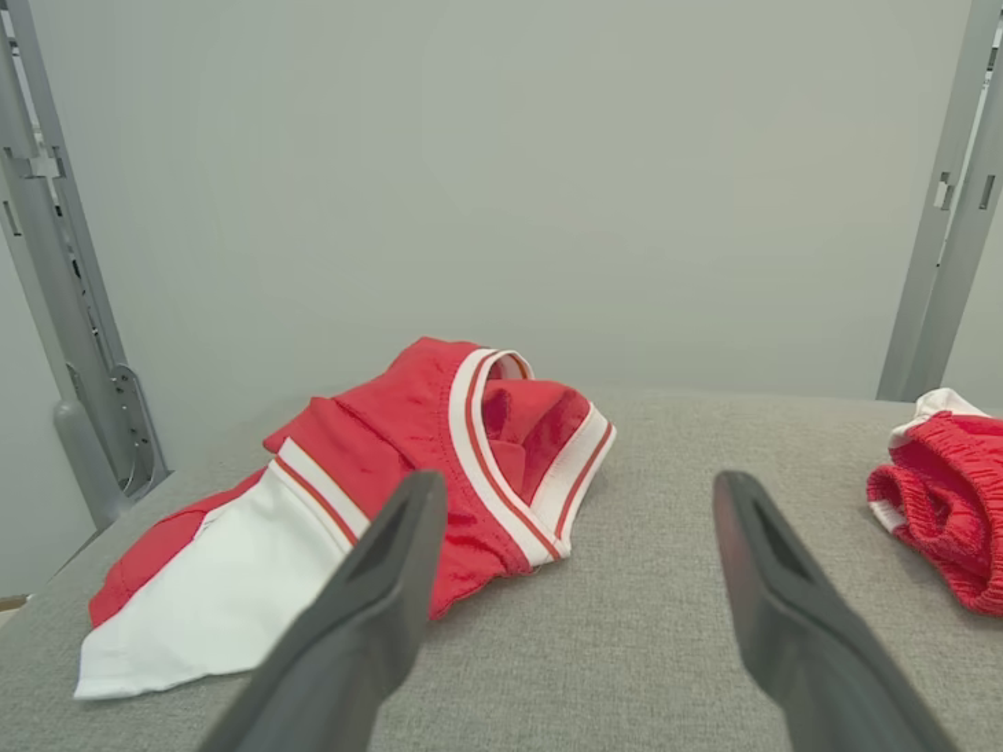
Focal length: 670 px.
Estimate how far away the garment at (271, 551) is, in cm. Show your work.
Physical size ≈ 24.6 cm
Opposite edges: (84, 641), (588, 402)
Size in pixels = √((588 − 84)² + (641 − 402)²) = 558 px
Depth = focal length × physical size ÷ size in pixels = 670 × 24.6 ÷ 558 = 29.5 cm
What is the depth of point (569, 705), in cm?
25.4
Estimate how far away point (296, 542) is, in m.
0.301
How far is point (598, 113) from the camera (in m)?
0.700
